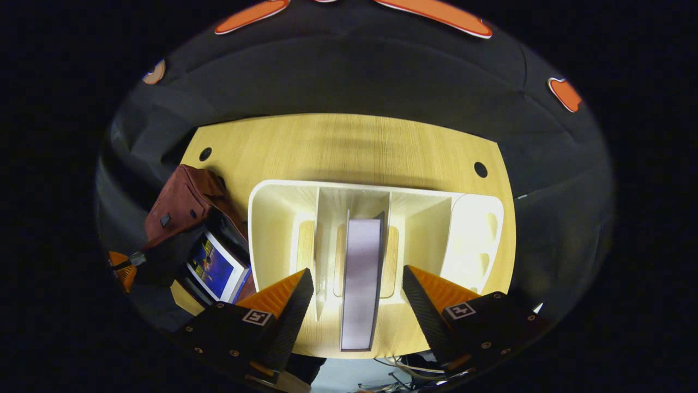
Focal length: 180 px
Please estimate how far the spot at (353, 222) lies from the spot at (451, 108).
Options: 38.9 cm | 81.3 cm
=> 38.9 cm
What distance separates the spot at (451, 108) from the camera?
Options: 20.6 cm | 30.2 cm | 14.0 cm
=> 30.2 cm
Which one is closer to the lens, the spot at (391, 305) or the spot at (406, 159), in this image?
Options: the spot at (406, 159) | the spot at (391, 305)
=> the spot at (391, 305)
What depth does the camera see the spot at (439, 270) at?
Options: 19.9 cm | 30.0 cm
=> 19.9 cm
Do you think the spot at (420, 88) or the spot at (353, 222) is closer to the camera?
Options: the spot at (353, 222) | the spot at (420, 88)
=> the spot at (353, 222)
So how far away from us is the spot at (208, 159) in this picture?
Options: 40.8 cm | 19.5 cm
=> 40.8 cm
